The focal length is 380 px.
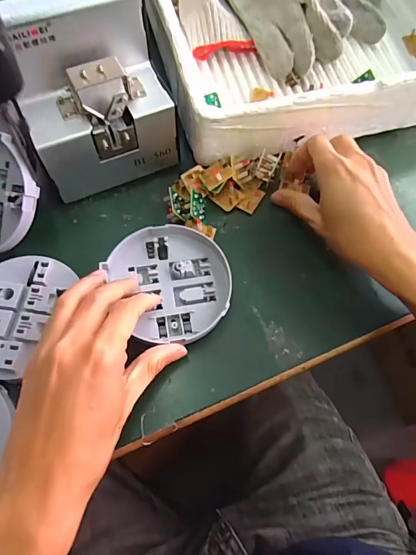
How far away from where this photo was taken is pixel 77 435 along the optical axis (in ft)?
0.718

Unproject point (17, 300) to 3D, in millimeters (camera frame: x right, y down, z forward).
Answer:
(-154, 18, 308)

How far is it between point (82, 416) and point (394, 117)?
1.325 feet

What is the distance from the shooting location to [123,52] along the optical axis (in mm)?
332

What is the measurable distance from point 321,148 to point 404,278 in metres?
0.126

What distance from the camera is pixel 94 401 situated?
224 millimetres

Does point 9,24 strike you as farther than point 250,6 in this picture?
No

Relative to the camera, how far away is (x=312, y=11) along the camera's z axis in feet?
1.262

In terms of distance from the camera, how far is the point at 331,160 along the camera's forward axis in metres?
0.309

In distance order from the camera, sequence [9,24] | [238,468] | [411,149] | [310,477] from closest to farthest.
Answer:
[9,24] < [411,149] < [310,477] < [238,468]

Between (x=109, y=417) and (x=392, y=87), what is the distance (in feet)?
1.184

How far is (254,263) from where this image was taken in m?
0.346

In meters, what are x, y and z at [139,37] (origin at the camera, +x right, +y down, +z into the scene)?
(-0.058, -0.206, 0.323)

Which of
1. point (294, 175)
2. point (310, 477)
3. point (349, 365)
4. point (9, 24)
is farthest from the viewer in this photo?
point (349, 365)

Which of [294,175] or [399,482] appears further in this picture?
[399,482]

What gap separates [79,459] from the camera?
21.9 centimetres

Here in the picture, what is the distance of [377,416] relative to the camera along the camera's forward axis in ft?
3.518

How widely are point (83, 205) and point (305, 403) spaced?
38.3cm

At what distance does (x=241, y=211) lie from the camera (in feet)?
1.224

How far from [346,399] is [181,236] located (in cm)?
94.7

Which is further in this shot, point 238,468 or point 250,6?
point 238,468

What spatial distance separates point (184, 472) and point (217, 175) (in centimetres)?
55.5

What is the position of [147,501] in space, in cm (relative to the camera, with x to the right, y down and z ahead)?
(-8.0, 29.8, 51.4)
